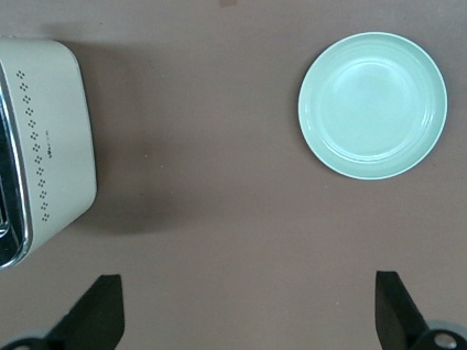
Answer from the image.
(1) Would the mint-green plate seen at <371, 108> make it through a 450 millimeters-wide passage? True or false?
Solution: True
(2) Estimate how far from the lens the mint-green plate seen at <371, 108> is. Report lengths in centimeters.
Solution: 58.5 centimeters or so.
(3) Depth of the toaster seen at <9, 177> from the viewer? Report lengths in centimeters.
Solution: Depth: 42.7 centimeters.
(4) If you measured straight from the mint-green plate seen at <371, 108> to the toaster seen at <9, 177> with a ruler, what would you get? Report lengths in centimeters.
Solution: Around 43.5 centimeters.
